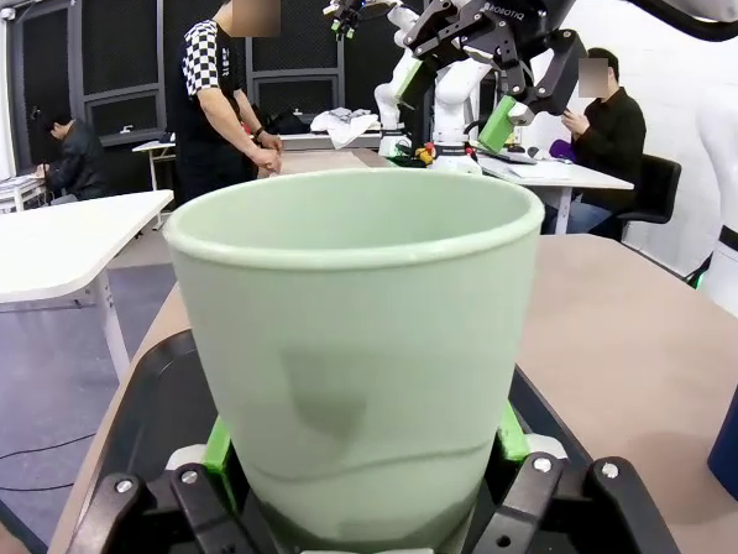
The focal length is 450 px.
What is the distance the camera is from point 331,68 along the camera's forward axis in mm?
4039

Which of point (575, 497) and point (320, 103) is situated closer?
point (575, 497)

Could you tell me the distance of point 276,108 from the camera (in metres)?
4.118

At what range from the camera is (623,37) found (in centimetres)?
277.8

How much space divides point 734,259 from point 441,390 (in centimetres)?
66.0

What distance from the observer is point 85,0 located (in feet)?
10.494

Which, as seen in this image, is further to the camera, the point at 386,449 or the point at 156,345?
the point at 156,345

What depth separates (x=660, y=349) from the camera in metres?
0.330

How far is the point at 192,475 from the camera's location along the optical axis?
0.093 metres

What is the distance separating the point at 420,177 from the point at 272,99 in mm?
4399

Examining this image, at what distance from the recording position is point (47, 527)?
36.57 inches

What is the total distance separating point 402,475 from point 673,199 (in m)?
2.796

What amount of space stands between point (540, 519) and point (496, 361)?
1.40 inches

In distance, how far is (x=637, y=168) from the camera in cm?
212.9

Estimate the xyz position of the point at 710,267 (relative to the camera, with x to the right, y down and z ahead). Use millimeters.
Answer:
(530, -15, 553)

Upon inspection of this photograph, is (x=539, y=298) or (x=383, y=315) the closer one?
(x=383, y=315)

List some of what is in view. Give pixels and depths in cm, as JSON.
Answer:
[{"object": "tumbler", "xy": [355, 346], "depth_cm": 6.9}]

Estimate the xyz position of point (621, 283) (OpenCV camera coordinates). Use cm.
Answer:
(29.1, 0.7, 46.0)
